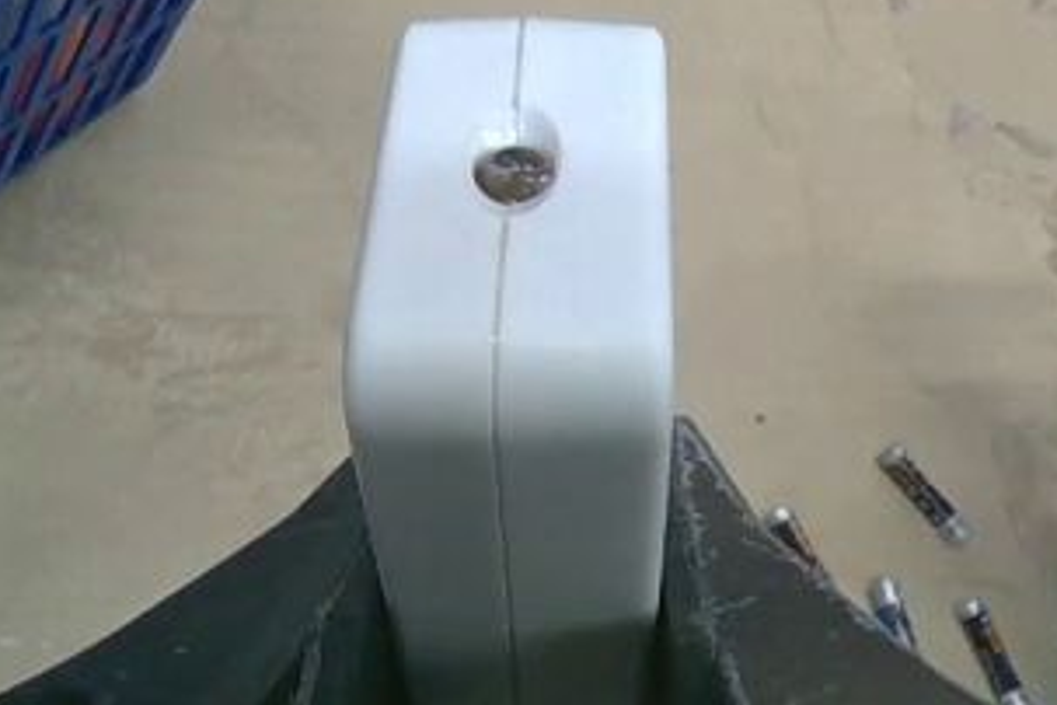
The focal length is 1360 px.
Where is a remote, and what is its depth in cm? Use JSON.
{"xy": [514, 451], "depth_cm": 7.9}
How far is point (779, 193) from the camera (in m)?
0.56
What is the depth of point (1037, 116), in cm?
68.2
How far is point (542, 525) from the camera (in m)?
0.09
